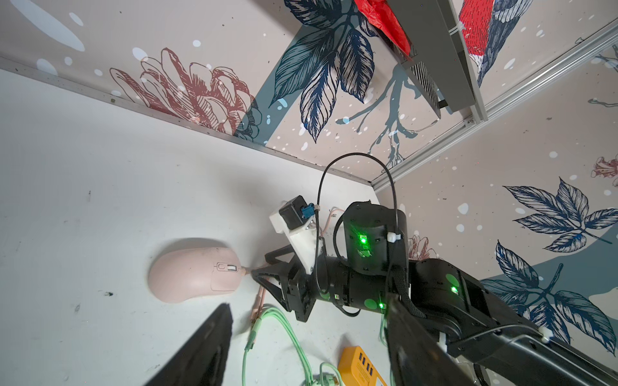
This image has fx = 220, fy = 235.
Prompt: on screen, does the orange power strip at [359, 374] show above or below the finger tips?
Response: Below

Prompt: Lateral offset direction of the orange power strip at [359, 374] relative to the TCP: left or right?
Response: Right

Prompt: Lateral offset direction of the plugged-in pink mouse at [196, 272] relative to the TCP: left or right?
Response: Left

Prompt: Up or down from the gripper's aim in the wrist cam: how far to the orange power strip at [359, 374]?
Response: 0.336 metres down

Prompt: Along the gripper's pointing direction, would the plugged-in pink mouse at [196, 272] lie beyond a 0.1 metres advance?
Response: Yep

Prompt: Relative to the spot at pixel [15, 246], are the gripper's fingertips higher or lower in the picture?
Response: Lower

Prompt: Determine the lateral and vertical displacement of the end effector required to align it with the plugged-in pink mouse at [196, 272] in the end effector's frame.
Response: 0.147 metres left, 0.135 metres down

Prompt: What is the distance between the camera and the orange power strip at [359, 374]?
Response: About 0.363 metres

